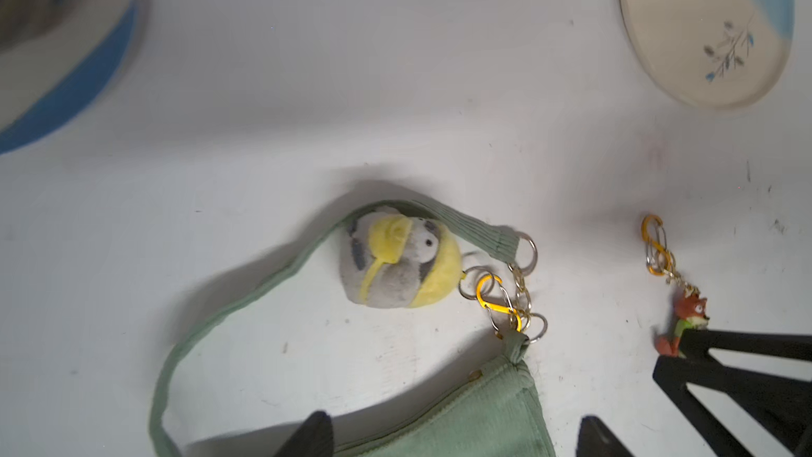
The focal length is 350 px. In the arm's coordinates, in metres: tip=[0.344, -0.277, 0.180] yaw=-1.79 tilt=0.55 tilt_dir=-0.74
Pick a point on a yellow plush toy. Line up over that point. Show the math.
Yellow plush toy: at (399, 266)
Spot straight below the gripper: (390, 303)
Gap right in the picture ≈ -0.001 m
Gap up in the picture ≈ 0.032 m
Picture right, in the arm's axes = (cos(yaw), sin(yaw)) = (cos(-1.79), sin(-1.79)) = (-0.217, -0.976)
Picture up, in the arm's axes = (-sin(yaw), cos(yaw)) = (0.976, -0.217)
Move = gap right × picture right + gap up × picture up = -0.001 × (-0.217, -0.976) + 0.032 × (0.976, -0.217) = (0.031, -0.006) m
Target = tip + move = (0.344, -0.277) + (0.031, -0.006) = (0.375, -0.283) m
Length of the move = √(0.031² + (-0.006)²) = 0.032 m
Lined up before moving (within 0.02 m)? 0.032 ≥ 0.02, so no
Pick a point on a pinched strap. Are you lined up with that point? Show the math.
Pinched strap: at (497, 240)
Spot straight below the gripper: (390, 303)
Gap right in the picture ≈ 0.085 m
Gap up in the picture ≈ 0.043 m
Picture right, in the arm's axes = (cos(yaw), sin(yaw)) = (cos(-1.79), sin(-1.79)) = (-0.217, -0.976)
Picture up, in the arm's axes = (-sin(yaw), cos(yaw)) = (0.976, -0.217)
Move = gap right × picture right + gap up × picture up = 0.085 × (-0.217, -0.976) + 0.043 × (0.976, -0.217) = (0.024, -0.092) m
Target = tip + move = (0.344, -0.277) + (0.024, -0.092) = (0.368, -0.369) m
Length of the move = √(0.024² + (-0.092)²) = 0.095 m
Lined up (within 0.02 m)? 0.095 ≥ 0.02, so no
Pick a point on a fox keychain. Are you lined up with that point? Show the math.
Fox keychain: at (661, 264)
Spot straight below the gripper: (390, 303)
Gap right in the picture ≈ 0.246 m
Gap up in the picture ≈ 0.021 m
Picture right, in the arm's axes = (cos(yaw), sin(yaw)) = (cos(-1.79), sin(-1.79)) = (-0.217, -0.976)
Picture up, in the arm's axes = (-sin(yaw), cos(yaw)) = (0.976, -0.217)
Move = gap right × picture right + gap up × picture up = 0.246 × (-0.217, -0.976) + 0.021 × (0.976, -0.217) = (-0.033, -0.245) m
Target = tip + move = (0.344, -0.277) + (-0.033, -0.245) = (0.311, -0.522) m
Length of the move = √((-0.033)² + (-0.245)²) = 0.247 m
Lined up (within 0.02 m)? 0.247 ≥ 0.02, so no
